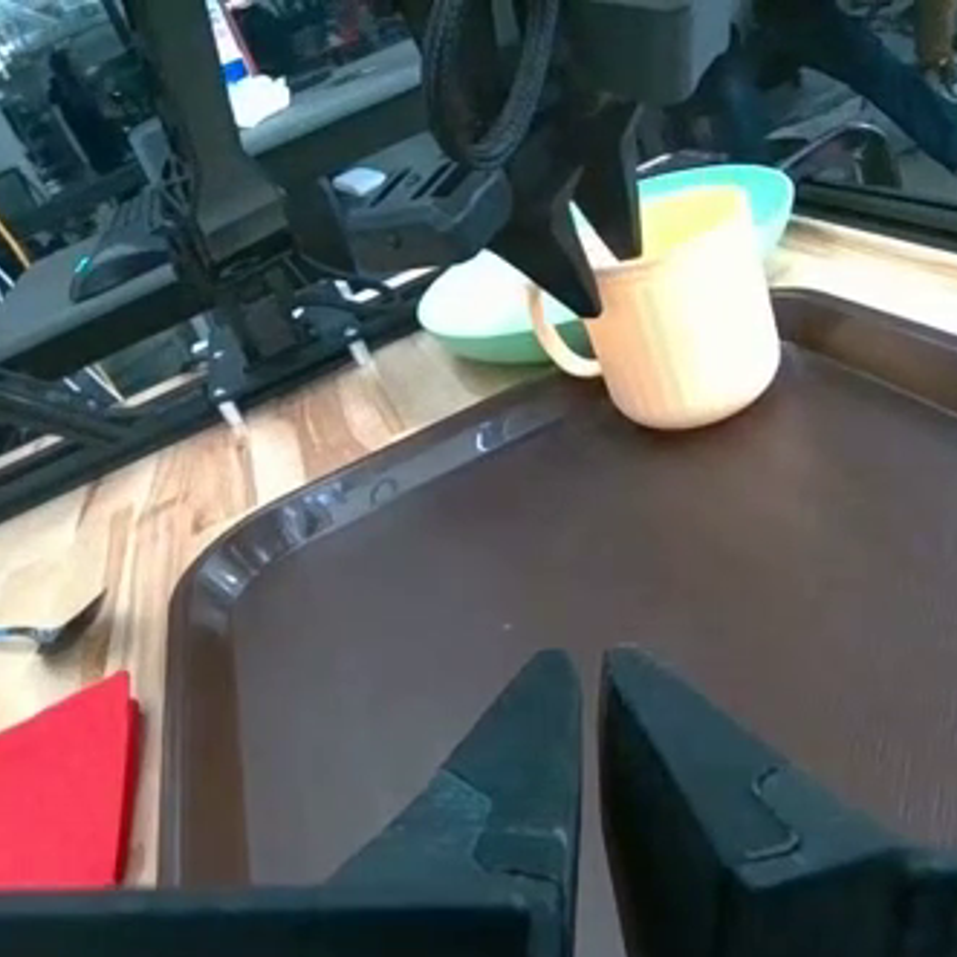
The distance from the fingertips to the cup at (686, 313) is 32.9 cm.
